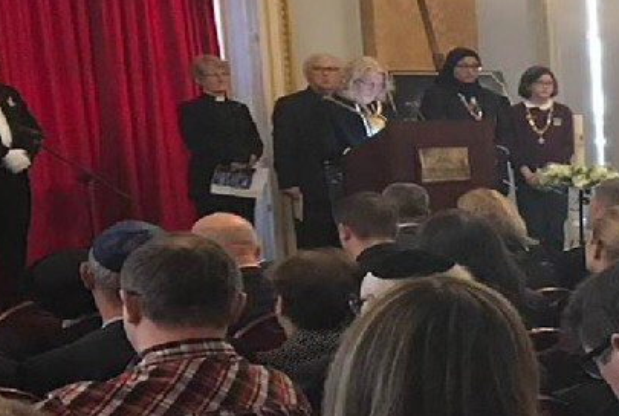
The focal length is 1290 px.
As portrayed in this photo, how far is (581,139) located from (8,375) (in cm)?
561

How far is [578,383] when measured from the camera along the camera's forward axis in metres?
2.64

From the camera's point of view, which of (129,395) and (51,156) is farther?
(51,156)

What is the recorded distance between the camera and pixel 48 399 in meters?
2.04

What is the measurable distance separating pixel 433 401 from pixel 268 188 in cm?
567

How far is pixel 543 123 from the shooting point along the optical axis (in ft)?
23.5

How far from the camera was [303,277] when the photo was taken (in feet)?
9.06

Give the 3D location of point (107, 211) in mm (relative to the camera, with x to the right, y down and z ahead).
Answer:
(-1048, 20, 6726)

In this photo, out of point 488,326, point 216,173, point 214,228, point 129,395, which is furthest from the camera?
point 216,173

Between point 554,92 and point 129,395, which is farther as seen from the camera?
point 554,92

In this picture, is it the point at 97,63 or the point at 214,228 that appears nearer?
the point at 214,228

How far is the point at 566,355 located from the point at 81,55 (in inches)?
177

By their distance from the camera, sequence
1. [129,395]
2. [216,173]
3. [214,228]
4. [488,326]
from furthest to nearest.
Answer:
[216,173] → [214,228] → [129,395] → [488,326]

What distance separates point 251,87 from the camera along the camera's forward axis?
7098mm

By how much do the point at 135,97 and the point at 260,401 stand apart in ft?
15.9

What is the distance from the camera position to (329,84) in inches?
258

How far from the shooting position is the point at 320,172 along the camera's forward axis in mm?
6499

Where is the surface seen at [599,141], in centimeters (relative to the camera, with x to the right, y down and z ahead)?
(205, -47, 901)

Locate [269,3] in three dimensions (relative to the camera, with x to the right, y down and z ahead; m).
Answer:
(-0.21, -1.10, 6.96)

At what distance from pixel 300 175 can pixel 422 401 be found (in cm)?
526

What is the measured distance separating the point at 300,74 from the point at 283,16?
1.08ft

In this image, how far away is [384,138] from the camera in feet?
18.7

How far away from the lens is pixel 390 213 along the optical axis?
12.8 ft
